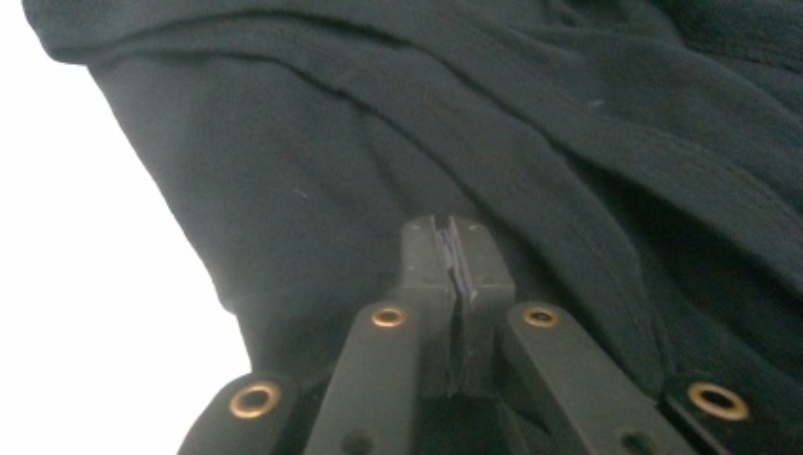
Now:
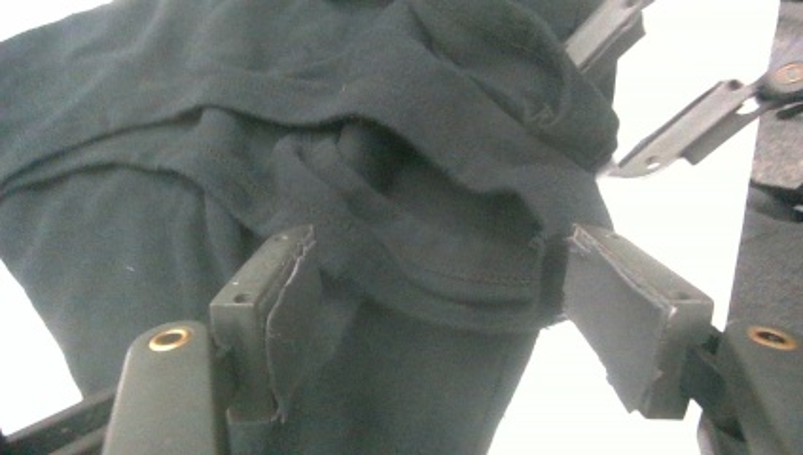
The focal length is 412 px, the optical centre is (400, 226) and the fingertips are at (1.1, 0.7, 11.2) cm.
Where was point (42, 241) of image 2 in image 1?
[184, 132]
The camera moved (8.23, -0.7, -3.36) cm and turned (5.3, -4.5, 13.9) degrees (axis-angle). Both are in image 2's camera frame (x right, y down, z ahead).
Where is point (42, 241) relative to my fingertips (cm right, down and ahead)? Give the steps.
Match in image 1: (184, 132)
Lens distortion: small
With the camera's turn undone = (184, 132) rotated by (-5.3, 4.5, -13.9) degrees = (215, 222)
Parallax in x = 215 − 42 = 173 px
Pixels from centre = 215 − 400 = -185 px
Depth = (focal length × move right − pixels from centre × move ahead) / parallax = (412 × 8.23 − (-185) × (-3.36)) / 173 = (3390.76 − 621.6) / 173 = 2769.16 / 173 = 16.0 cm
Right of the camera ≈ -14.1 cm
Down from the camera ≈ 0.6 cm
Offset = (right, down, depth) − fingertips = (-14.1, 0.6, 16.0) − (1.1, 0.7, 11.2) = (-15.2, -0.1, 4.8) cm
Between the fingers? no
